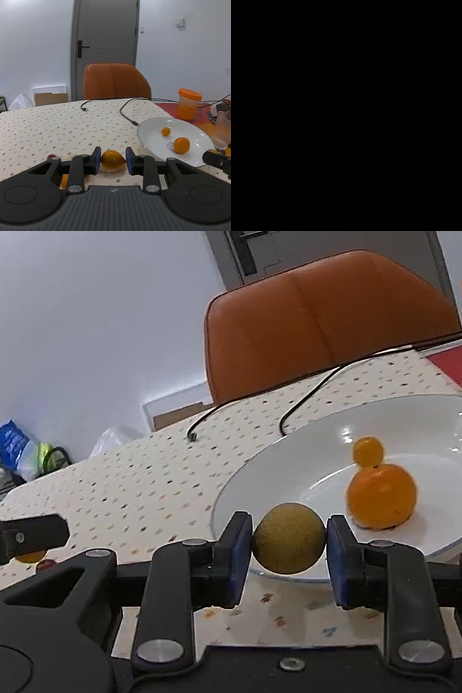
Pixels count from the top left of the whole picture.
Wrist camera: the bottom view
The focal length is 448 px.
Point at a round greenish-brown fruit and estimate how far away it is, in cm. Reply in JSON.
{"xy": [287, 546], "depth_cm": 12.5}
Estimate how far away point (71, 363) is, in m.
1.776
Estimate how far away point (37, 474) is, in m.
1.749
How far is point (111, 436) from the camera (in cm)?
174.3
